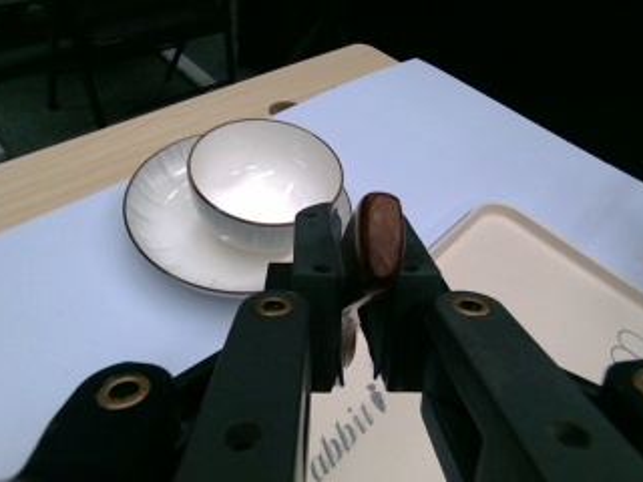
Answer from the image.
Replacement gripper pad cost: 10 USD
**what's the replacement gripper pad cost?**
10 USD

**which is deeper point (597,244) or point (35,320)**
Point (597,244) is further.

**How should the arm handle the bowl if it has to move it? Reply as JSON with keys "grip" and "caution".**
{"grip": "pinch the rim gently from above", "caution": "lift slowly, it looks breakable and sits on a plate"}

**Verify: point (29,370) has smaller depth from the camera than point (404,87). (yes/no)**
Yes.

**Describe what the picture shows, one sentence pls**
A dark gripper holds a utensil with a brown handle end over a beige tray, with a white bowl sitting on a plate nearby on the table.

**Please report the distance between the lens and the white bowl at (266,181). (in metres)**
About 0.366 meters from the camera.

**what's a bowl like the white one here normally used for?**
Holding food such as soup or rice

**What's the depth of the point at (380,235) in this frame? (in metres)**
Close to 0.087 meters.

